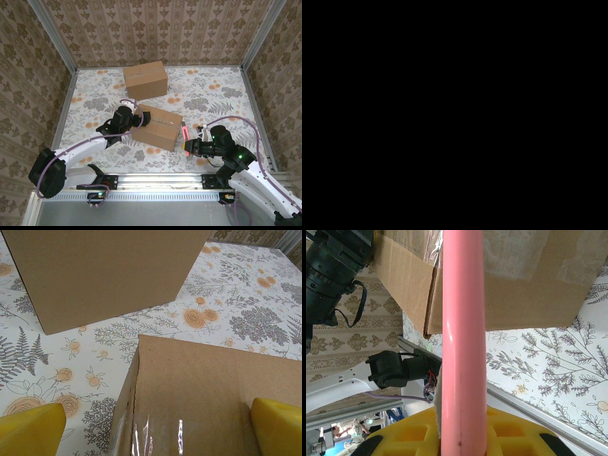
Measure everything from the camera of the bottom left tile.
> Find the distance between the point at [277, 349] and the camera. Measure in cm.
36.4 centimeters.
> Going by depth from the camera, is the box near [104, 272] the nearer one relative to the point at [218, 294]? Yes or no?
Yes.
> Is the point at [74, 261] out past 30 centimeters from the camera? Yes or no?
No.
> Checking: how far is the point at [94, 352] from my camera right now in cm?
26.0 centimeters.
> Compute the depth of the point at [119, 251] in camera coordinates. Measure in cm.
19.7 centimeters.
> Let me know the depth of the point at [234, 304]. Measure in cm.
40.5 centimeters.
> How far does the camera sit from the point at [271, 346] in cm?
36.3 centimeters.
